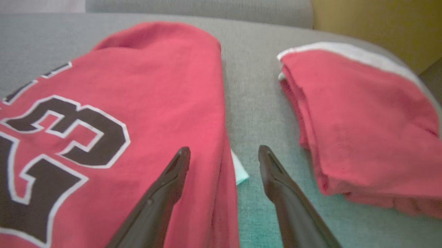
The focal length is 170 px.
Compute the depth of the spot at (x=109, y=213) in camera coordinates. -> 9.4 cm.
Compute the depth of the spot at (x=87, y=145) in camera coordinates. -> 11.1 cm.
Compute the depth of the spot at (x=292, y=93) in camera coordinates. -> 16.4 cm.
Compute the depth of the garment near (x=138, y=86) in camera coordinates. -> 14.1 cm.
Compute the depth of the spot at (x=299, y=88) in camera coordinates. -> 13.3 cm.
